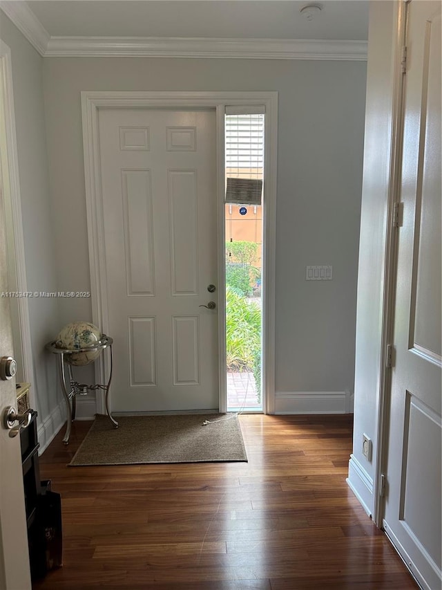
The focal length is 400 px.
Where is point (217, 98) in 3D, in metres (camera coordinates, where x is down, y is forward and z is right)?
(-1.39, 2.86, -0.03)

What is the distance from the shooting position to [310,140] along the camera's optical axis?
115 inches

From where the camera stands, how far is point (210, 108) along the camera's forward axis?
2.91 m

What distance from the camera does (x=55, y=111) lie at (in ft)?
9.29

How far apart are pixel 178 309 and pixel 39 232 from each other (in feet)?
3.67

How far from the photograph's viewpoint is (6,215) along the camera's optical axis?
2.36m

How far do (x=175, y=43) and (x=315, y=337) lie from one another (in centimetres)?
232

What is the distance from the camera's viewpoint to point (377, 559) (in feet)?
5.80

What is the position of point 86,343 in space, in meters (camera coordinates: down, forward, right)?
(0.32, 2.71, -0.90)

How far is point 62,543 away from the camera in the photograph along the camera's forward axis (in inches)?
72.6

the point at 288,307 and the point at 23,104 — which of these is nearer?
the point at 23,104

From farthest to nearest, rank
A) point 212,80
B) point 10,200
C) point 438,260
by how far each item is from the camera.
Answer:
1. point 212,80
2. point 10,200
3. point 438,260

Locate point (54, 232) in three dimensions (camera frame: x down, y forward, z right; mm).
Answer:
(-459, 2949, -1213)

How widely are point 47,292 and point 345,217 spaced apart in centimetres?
223

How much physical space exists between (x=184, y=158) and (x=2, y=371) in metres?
2.26

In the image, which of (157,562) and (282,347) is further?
(282,347)

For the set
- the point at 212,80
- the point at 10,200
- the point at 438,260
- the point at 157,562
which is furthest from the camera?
the point at 212,80

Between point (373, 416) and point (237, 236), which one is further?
point (237, 236)

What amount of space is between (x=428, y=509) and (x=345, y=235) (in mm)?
1961

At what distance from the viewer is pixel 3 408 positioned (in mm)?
1098

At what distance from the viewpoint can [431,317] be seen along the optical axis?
153 centimetres

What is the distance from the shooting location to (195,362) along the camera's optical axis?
320 centimetres

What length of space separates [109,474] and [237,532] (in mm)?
902
